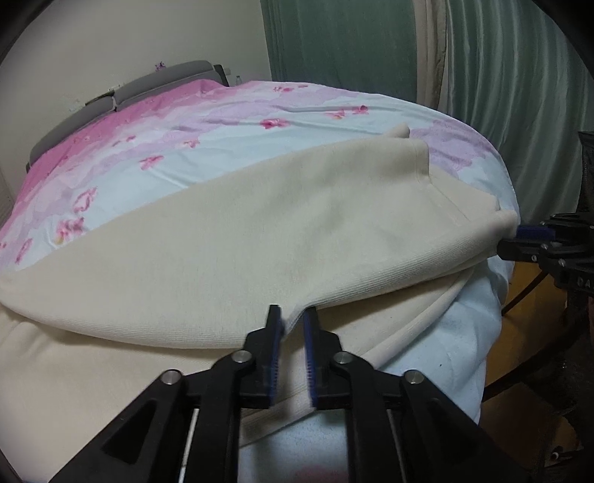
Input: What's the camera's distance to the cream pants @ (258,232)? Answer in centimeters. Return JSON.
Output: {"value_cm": 19.7}
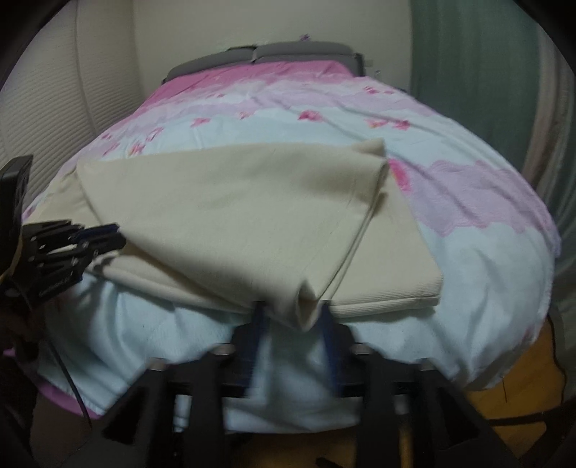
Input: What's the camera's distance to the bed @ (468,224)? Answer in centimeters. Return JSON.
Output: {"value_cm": 20.7}
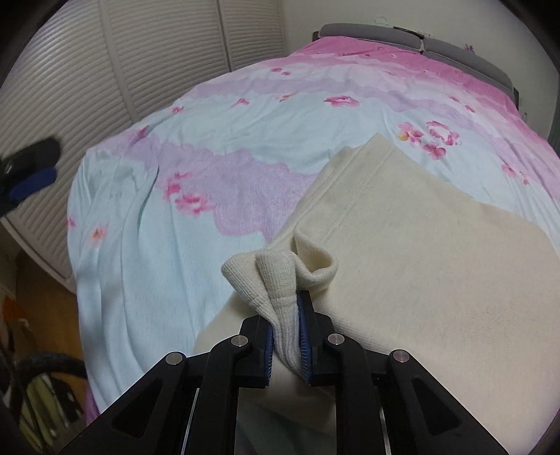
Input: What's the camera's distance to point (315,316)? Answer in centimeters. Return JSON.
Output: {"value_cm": 9.6}
